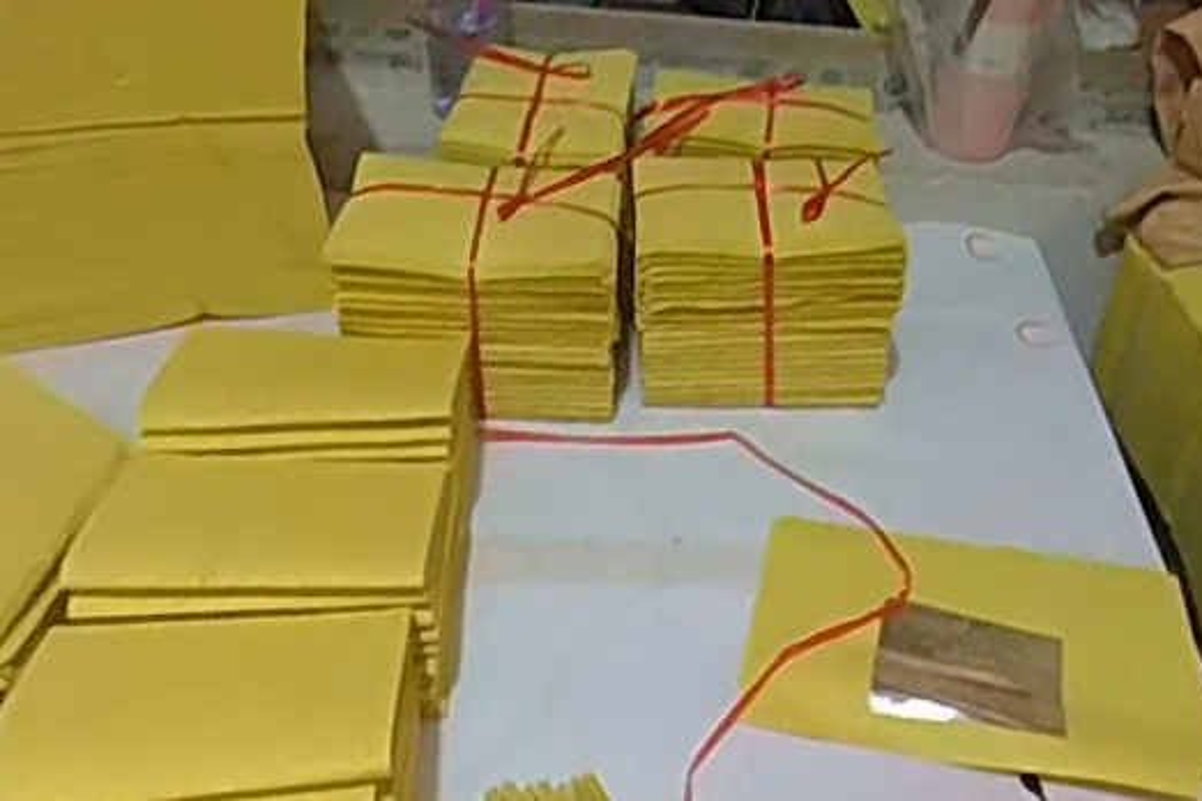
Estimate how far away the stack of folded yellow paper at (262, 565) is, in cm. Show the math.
Edge pixels: (69, 547), (458, 647)
Physical size ≈ 20.0 cm
Apparent size = √((458 − 69)² + (647 − 547)²) = 402 px
Focal length ≈ 1360 px
Distance = focal length × physical size / apparent size = 1360 × 20.0 / 402 = 67.7 cm
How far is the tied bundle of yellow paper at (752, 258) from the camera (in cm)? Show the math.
Edge pixels: (746, 81), (746, 408)
Physical size ≈ 22.3 cm
Apparent size = 408 − 81 = 327 px
Distance = focal length × physical size / apparent size = 1360 × 22.3 / 327 = 92.7 cm
